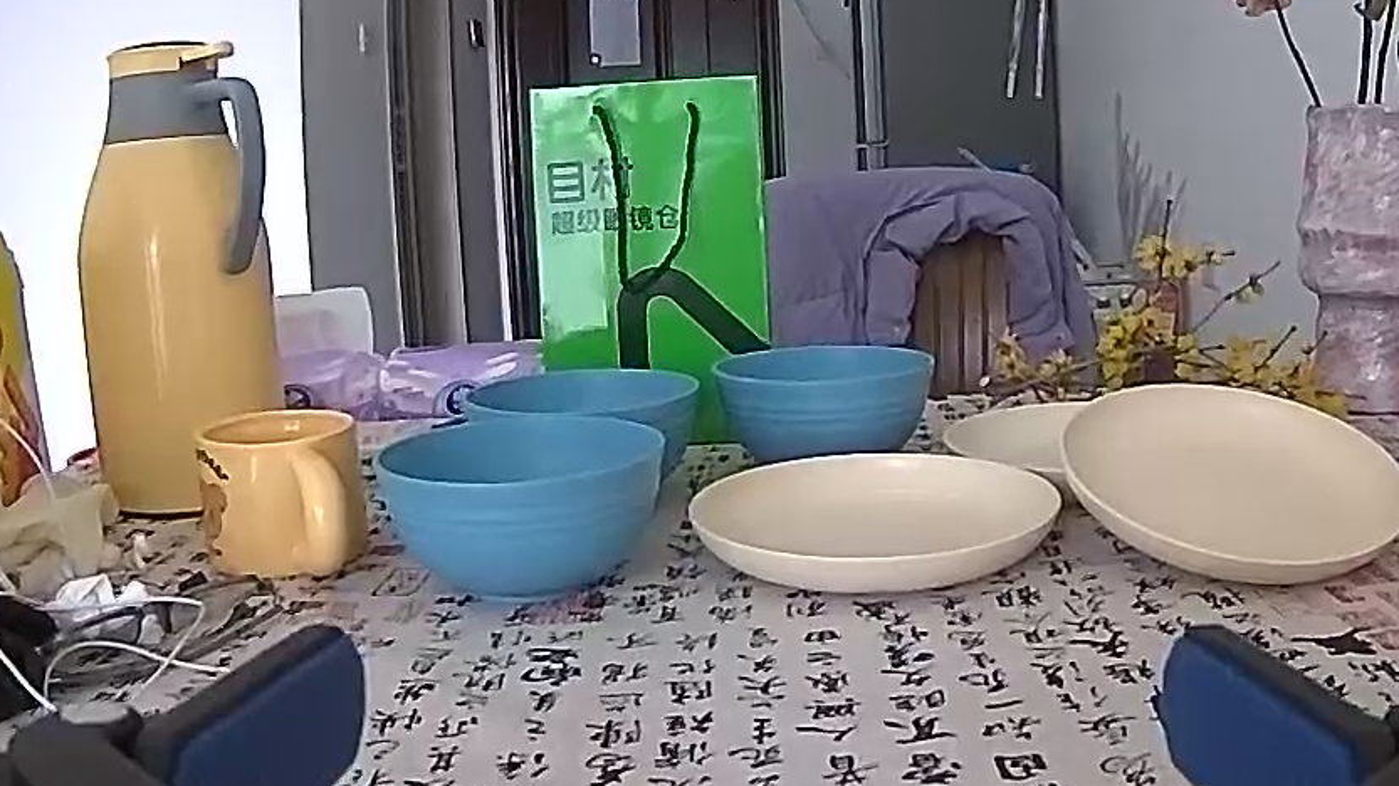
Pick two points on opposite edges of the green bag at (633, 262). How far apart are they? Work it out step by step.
Physical span ≈ 17.1 cm
Endpoints: (539, 267), (767, 257)
Apparent span = √((767 − 539)² + (267 − 257)²) = 228 px
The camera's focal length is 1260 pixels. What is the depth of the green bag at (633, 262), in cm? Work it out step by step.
Distance from the camera = focal length × physical span / apparent span = 1260 × 17.1 / 228 = 94.5 cm
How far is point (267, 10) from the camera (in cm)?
296.6
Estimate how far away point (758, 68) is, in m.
5.232
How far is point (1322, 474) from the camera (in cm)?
64.7
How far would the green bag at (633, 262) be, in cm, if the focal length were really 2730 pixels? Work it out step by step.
Distance from the camera = focal length × physical span / apparent span = 2730 × 17.1 / 228 = 204.8 cm
